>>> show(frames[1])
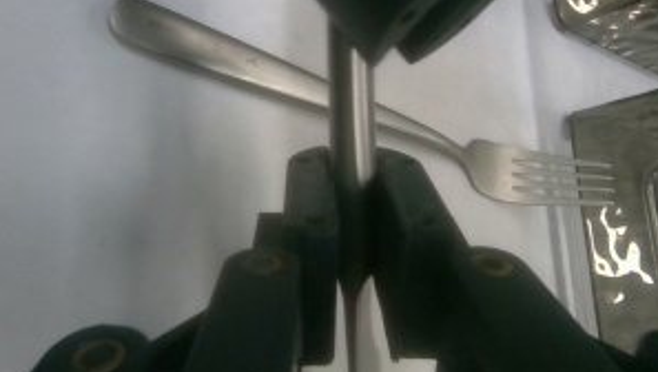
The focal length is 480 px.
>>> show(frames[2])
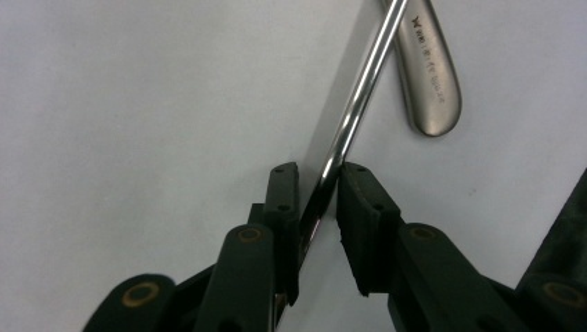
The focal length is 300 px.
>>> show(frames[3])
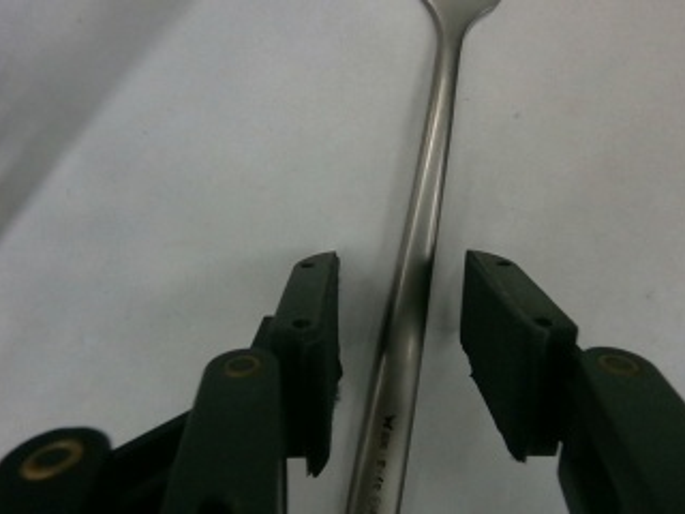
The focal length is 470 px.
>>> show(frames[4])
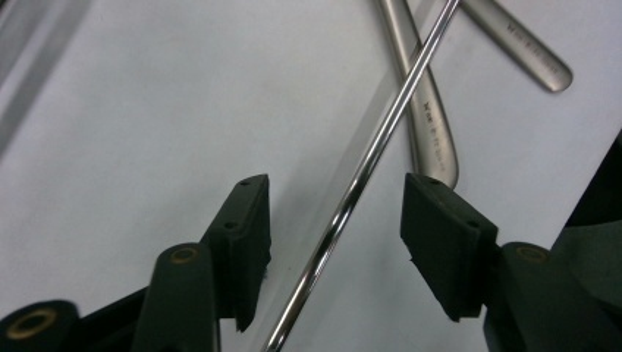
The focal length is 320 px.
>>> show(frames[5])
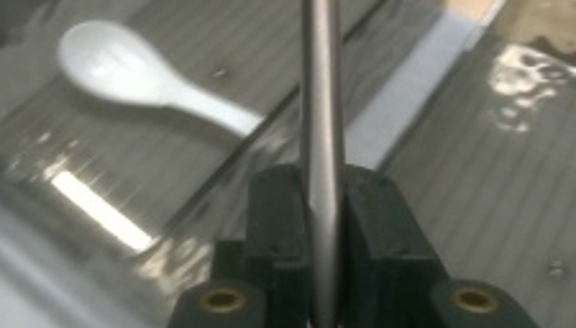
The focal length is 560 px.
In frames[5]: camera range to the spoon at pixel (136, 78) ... 284 millimetres
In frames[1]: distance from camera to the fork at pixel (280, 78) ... 138 millimetres
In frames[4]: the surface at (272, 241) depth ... 133 millimetres
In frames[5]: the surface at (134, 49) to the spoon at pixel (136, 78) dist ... 18 millimetres
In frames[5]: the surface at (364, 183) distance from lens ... 98 millimetres
